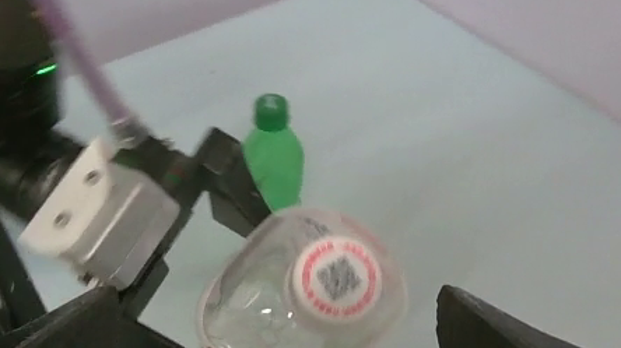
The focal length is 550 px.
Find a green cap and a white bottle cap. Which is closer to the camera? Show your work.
Green cap: pixel (272, 108), depth: about 46.4 cm
White bottle cap: pixel (337, 276), depth: about 17.8 cm
Compare the depths: 17.8 < 46.4
Closer to the camera: white bottle cap
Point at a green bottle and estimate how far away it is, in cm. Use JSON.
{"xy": [272, 147], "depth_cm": 48.4}
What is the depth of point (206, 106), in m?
0.72
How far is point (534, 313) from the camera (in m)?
0.52
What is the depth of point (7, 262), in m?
0.56
